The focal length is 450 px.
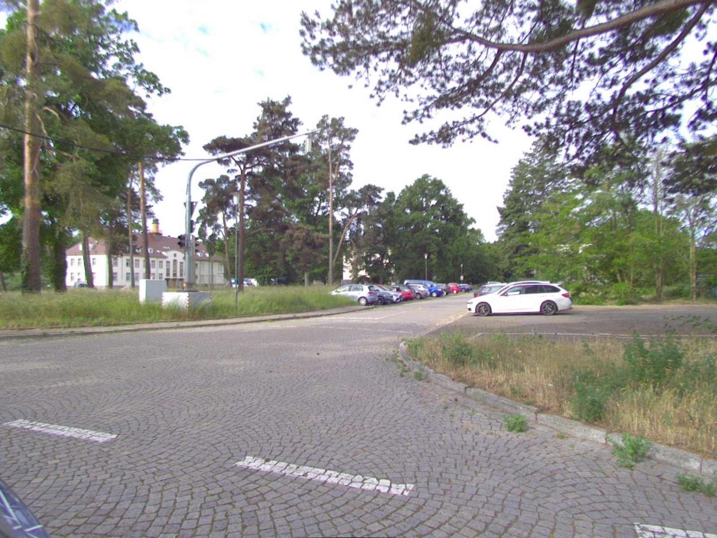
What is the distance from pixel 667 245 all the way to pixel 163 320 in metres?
26.3

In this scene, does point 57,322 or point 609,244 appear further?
point 609,244

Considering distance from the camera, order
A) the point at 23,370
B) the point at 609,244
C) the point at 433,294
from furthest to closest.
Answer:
the point at 433,294, the point at 609,244, the point at 23,370

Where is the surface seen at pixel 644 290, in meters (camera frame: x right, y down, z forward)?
(16.15, 1.17, 25.57)

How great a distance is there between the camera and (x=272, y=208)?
3227cm

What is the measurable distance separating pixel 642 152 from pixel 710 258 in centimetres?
1397

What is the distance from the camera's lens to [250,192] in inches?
1275

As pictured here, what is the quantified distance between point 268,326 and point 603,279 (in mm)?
20995

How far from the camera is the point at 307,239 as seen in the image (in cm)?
3293

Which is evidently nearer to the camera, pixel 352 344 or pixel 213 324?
pixel 352 344

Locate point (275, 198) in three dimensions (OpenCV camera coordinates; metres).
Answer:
(-6.34, -5.21, 34.09)

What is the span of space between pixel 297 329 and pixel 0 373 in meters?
8.89

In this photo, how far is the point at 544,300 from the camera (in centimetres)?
2001

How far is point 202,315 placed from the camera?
18.3 metres

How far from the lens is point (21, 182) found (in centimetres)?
2229

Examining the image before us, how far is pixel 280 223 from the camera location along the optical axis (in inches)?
1277

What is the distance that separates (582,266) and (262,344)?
24584 mm

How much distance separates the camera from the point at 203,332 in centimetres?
1467

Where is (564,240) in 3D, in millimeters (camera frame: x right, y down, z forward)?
(13199, -1759, 28838)

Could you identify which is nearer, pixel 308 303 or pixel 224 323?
pixel 224 323

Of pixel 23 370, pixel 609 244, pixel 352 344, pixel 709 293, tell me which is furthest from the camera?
pixel 709 293

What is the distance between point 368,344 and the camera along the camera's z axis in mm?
11615

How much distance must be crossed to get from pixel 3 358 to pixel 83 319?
22.7ft
